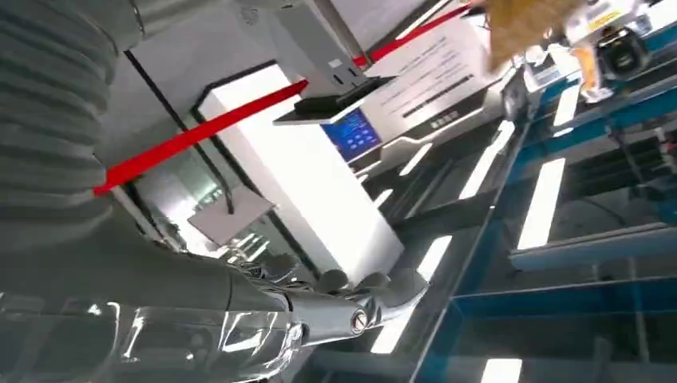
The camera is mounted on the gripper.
### How much larger is the depth of the surface at <587, 62> than that of the surface at <312, 27>? [m] Number only.
0.30

### I need to know which is nearer the camera, the surface at <271, 100> or the surface at <618, 71>.
surface at <271, 100>

### In this picture, how far from the camera is the surface at <587, 38>? [m] Number only.
1.60

### Find the depth of the surface at <318, 60>. [m] Number only.
1.32

### How far into the scene is the surface at <322, 95>, counting from the camera? [m] Number only.
1.37

### Work out how far the surface at <587, 38> is from the surface at <318, 60>. [m] Number only.
1.29

